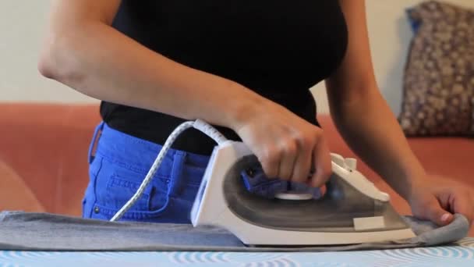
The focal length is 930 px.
How far is the white iron body at pixel (274, 236) away from the denim waistband at pixel (138, 151)?
Best guess: 26 centimetres.
How far away from the viewer does the white power cord at pixel (164, 151) sit?
The white power cord at pixel (164, 151) sits about 124 centimetres away.
Could you estimate how far the blue denim shorts at pixel (164, 186) is from the camera?
About 131 centimetres from the camera.
how far is it the blue denim shorts at pixel (164, 186) to the white power cord at pixel (164, 151)
~8 centimetres
Determine whether the belt loop at pixel (94, 141) or the electric iron at pixel (286, 208) is closer to the camera.
Should be the electric iron.
What's the distance from my viewpoint to the white iron body at pixel (274, 236)?
The camera is 120 centimetres from the white iron body at pixel (274, 236).
Distance, the spot at (130, 132) to the electric iron at pixel (286, 208)?
About 27 centimetres, straight-line.
